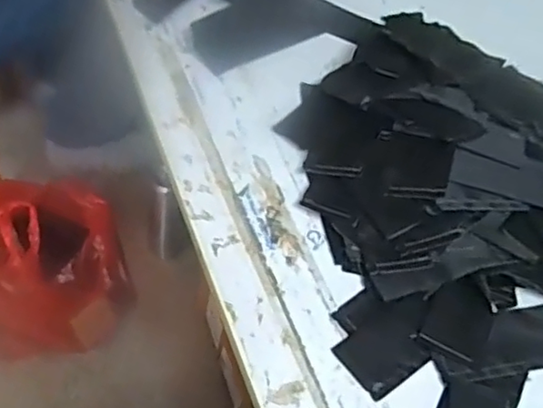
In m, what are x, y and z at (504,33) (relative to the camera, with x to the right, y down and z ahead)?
(0.259, -0.189, 0.789)

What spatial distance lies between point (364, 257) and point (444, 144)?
134 millimetres

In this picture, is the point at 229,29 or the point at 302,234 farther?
the point at 229,29

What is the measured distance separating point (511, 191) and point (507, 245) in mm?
50

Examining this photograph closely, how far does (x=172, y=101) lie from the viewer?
0.627m

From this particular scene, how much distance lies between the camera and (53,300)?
3.740 ft

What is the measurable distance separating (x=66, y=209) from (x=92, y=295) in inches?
7.20

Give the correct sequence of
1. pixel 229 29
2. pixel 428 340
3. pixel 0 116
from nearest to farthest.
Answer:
pixel 428 340
pixel 229 29
pixel 0 116

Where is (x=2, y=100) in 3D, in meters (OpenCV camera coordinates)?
(-0.703, -0.272, 1.485)

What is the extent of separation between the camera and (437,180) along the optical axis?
573 mm

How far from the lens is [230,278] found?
1.706ft

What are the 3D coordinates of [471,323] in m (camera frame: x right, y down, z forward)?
(0.166, 0.105, 0.532)

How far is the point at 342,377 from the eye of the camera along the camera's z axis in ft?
1.594

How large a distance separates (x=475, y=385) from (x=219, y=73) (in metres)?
0.398

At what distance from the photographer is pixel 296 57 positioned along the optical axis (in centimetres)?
69.0

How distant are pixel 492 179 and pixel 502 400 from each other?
0.644 feet

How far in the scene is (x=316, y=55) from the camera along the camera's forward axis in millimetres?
695

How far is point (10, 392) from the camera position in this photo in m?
1.120

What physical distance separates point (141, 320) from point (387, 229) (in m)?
0.783

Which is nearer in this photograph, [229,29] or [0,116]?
[229,29]

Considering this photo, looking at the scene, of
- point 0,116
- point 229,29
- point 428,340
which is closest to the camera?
point 428,340

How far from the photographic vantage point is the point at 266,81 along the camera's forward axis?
2.191 feet

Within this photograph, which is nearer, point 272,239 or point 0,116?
point 272,239
